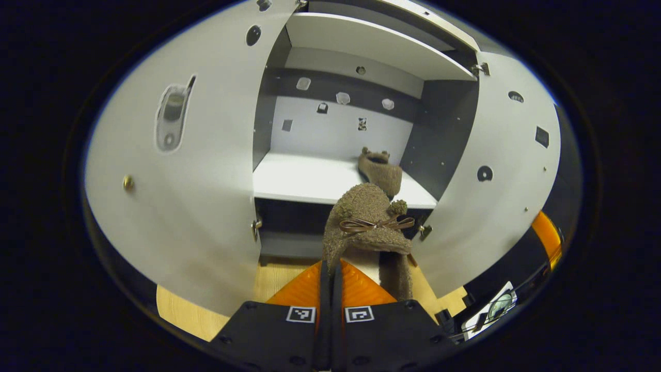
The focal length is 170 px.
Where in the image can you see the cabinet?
(335, 181)

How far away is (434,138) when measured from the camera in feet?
1.543

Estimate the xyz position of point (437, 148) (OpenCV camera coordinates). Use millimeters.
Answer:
(365, -153, 461)

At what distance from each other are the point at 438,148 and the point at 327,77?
46.3 cm

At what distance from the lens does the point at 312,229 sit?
1.861 feet

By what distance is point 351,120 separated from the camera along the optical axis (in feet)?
1.826

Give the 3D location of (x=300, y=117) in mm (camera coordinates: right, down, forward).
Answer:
(-102, -279, 520)

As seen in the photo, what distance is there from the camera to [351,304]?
0.067 meters

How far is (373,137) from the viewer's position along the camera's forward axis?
61.1cm

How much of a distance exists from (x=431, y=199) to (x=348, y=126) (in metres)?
0.416

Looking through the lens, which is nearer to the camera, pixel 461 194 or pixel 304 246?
pixel 461 194

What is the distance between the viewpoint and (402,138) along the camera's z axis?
63.4 cm

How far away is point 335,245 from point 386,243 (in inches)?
1.77

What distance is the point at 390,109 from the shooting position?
54.1 centimetres

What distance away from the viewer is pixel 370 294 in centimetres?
7.6

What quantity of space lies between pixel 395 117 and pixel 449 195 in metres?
0.393

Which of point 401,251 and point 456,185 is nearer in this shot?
point 401,251

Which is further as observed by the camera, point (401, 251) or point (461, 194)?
point (461, 194)
